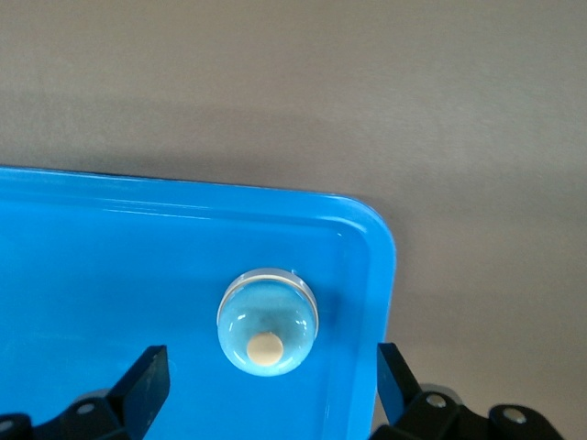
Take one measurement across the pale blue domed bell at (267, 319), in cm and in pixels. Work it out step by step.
Physical span ≈ 6.2 cm
Edges: (267, 268), (267, 376)
Span in pixels = 376 - 268 = 108 px
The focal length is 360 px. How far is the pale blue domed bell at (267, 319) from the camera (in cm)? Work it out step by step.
Distance = focal length * physical span / span in pixels = 360 * 6.2 / 108 = 20.7 cm
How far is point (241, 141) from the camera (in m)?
0.214
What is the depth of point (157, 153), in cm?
21.6
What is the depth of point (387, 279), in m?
0.198
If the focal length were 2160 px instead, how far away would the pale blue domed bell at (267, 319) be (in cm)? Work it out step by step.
Distance = focal length * physical span / span in pixels = 2160 * 6.2 / 108 = 124.0 cm
